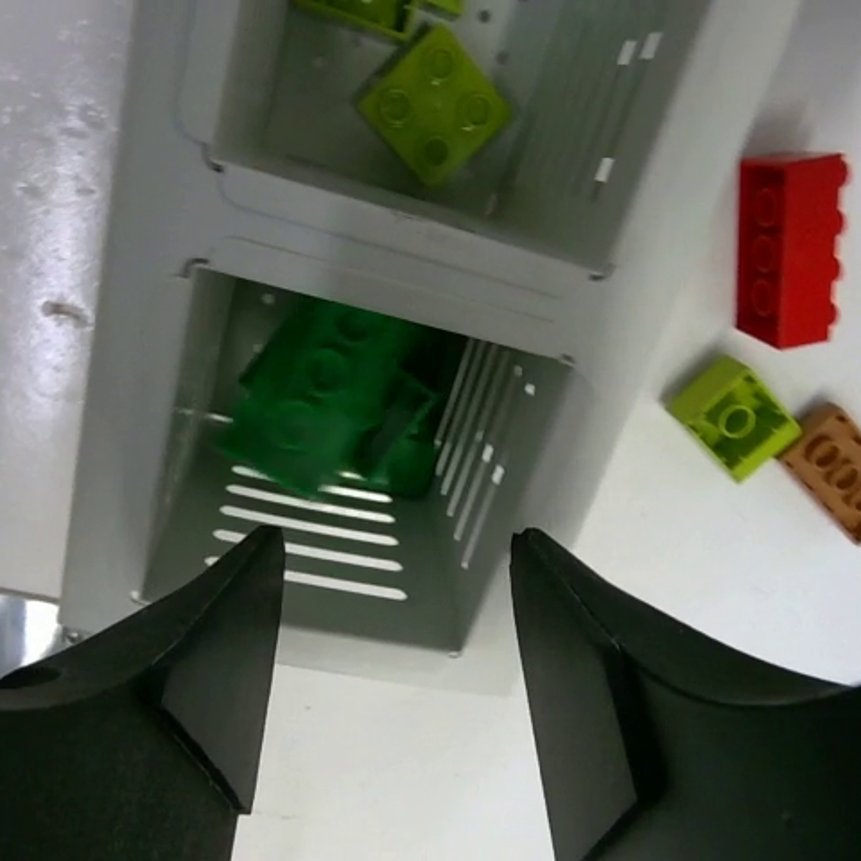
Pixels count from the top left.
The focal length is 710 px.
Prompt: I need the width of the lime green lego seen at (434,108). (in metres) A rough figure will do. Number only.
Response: 0.03

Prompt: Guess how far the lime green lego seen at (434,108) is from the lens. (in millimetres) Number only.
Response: 200

